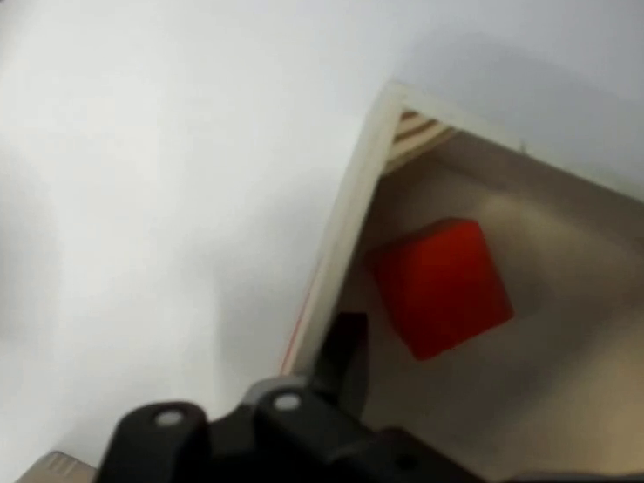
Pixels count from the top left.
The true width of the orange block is 3.4 centimeters.
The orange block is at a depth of 18.2 centimeters.
